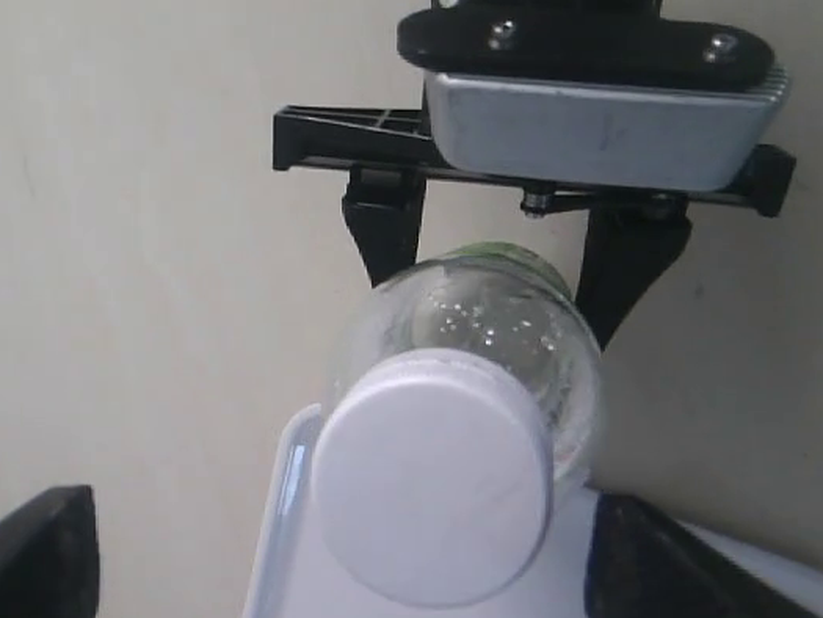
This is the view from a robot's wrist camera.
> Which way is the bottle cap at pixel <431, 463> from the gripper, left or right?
Easy: right.
